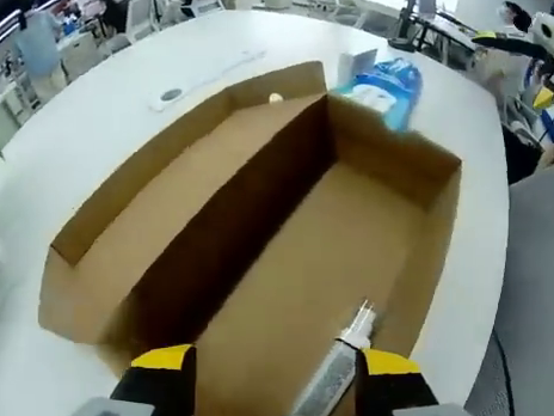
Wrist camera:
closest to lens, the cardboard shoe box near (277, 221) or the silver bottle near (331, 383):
The silver bottle
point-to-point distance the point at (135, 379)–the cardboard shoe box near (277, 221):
200 mm
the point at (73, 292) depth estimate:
151 mm
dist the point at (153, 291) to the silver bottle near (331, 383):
139 mm
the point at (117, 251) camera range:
174 mm
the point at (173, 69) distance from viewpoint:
479 mm
